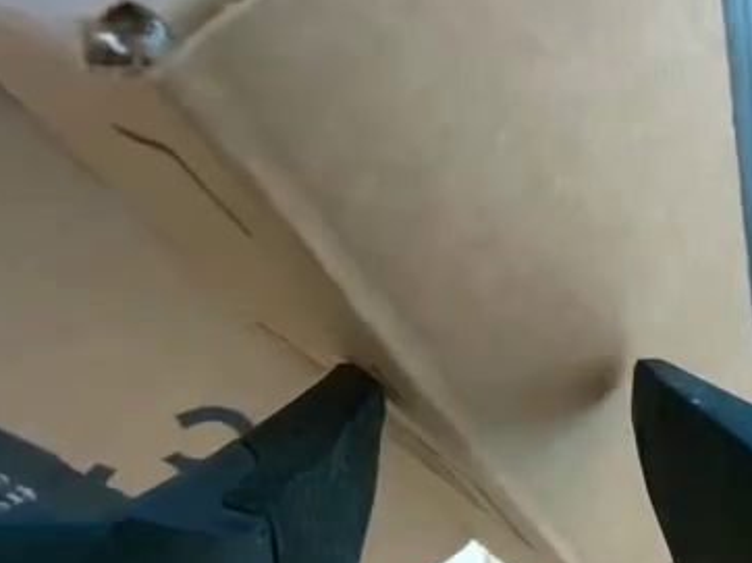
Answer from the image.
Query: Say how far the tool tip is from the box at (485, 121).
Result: Around 0.047 meters to the box at (485, 121).
